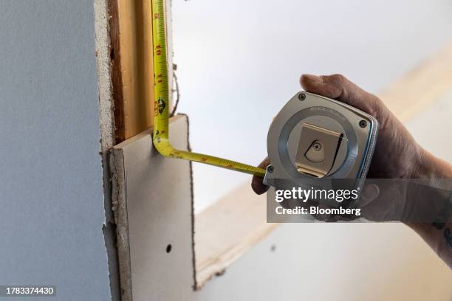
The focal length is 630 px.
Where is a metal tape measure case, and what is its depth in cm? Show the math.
Location: (320, 142)
Endpoints: (268, 150), (376, 131)
Size in pixels = sqrt((376 - 268)^2 + (150 - 131)^2) = 110 px
True size ≈ 7.5 cm
Depth = focal length * true size / size in pixels = 630 * 7.5 / 110 = 43.0 cm
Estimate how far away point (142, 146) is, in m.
0.436
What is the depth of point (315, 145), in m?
0.427
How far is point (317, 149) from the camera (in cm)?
42.7
